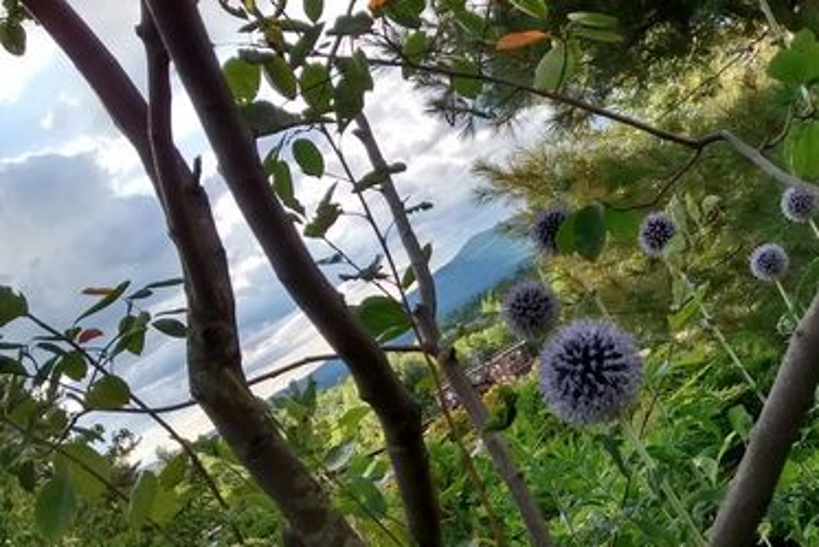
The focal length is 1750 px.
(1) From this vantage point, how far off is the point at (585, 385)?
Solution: 120.3 centimetres
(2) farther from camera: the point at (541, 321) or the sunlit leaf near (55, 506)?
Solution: the point at (541, 321)
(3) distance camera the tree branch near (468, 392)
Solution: 98.2 centimetres
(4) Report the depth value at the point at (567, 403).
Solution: 120.3 centimetres
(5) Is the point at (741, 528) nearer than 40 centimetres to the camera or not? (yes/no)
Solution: no
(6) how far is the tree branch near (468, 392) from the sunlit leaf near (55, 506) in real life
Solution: 23.0 centimetres
